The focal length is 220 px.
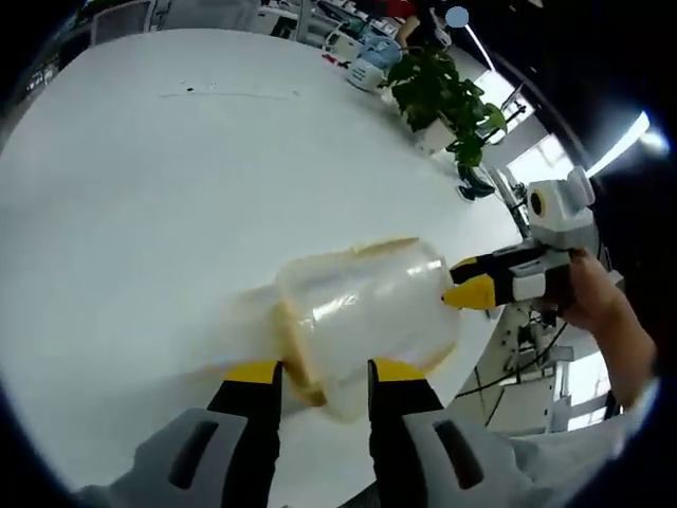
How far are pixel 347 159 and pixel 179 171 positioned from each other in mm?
245

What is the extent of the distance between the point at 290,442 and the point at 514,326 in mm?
3652

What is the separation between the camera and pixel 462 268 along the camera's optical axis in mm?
224

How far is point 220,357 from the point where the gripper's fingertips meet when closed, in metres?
0.092

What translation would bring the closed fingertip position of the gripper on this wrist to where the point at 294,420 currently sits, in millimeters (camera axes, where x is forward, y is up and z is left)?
(25, -88, 31)

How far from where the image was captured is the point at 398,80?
20.30 inches

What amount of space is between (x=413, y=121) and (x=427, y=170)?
0.155 meters

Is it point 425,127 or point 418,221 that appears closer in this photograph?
point 418,221

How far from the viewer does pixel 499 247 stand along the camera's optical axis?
25.05 inches

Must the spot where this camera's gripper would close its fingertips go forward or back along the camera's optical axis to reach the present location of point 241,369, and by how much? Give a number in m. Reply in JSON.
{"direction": "back", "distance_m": 0.040}

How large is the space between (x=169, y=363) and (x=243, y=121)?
300 millimetres

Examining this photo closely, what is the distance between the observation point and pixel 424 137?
1.617 ft

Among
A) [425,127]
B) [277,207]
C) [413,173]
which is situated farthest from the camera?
[425,127]

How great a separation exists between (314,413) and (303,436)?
0.025m

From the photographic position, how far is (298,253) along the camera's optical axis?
0.719 ft

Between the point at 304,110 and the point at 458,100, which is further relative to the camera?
the point at 458,100

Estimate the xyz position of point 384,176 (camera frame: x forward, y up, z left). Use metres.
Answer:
(0.367, 0.140, -0.087)

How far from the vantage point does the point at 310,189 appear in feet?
0.857

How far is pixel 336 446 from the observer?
15.4 cm

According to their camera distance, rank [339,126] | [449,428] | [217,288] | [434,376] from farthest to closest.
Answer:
[339,126] > [434,376] > [217,288] > [449,428]

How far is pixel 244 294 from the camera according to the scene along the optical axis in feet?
0.576

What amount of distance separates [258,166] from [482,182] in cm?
79.6

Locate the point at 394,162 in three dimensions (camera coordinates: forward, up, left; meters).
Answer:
(0.414, 0.189, -0.120)

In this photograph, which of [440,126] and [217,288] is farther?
[440,126]

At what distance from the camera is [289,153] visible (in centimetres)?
27.0

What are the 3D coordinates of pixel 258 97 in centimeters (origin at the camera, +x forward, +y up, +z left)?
(29.2, 26.6, 12.7)

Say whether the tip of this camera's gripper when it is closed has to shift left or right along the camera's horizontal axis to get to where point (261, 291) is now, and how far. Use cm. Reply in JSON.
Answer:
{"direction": "left", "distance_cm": 6.0}
